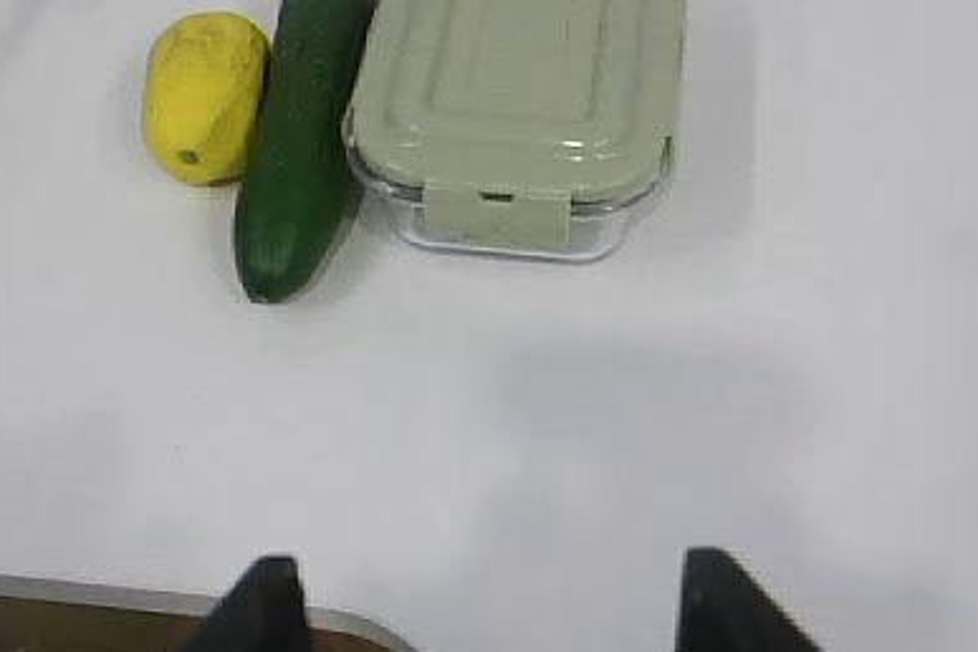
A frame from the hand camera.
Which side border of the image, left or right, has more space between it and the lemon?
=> right
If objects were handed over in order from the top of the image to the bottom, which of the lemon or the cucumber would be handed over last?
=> the cucumber
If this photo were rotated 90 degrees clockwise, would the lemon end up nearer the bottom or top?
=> top
